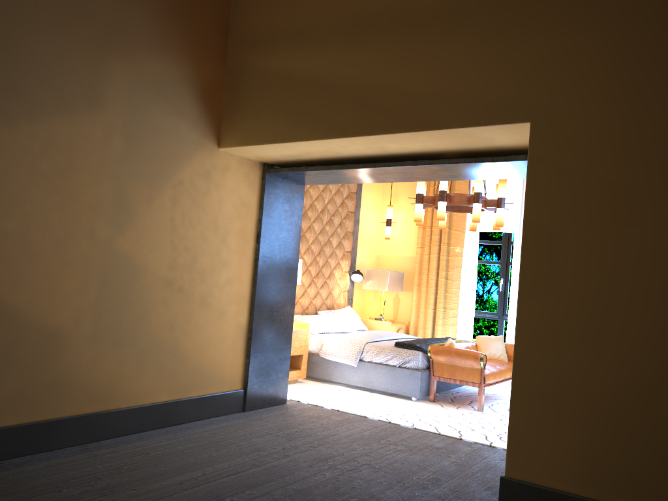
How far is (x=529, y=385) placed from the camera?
10.5ft

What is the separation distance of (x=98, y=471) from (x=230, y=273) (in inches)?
77.2

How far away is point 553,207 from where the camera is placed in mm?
3196

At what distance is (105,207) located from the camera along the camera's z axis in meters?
3.86

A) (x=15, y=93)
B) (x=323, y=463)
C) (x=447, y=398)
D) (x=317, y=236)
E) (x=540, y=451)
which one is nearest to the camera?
(x=540, y=451)

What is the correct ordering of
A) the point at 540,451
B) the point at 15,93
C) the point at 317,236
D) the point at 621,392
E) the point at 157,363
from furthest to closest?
the point at 317,236, the point at 157,363, the point at 15,93, the point at 540,451, the point at 621,392

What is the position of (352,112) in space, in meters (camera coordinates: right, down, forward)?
(0.13, -1.04, 3.99)

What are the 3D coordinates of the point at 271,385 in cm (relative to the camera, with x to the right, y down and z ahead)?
(-57, 114, 534)

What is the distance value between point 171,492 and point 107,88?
2576mm

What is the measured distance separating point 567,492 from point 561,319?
2.96ft

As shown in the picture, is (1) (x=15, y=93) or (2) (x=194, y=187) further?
(2) (x=194, y=187)

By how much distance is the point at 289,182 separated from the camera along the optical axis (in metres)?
5.40

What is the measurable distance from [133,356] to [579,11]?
3576 mm

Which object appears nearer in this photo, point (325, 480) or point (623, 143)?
point (623, 143)

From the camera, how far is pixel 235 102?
462cm

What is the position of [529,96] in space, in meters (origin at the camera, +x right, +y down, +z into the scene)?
(1.12, -0.95, 3.32)

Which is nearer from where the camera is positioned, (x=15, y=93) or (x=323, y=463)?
(x=15, y=93)

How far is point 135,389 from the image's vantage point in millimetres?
4138

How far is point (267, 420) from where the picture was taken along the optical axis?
15.9 ft

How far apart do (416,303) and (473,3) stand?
18.4 ft

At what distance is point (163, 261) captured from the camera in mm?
4286

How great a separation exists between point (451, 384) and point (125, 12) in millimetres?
5077

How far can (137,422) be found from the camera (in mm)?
4144
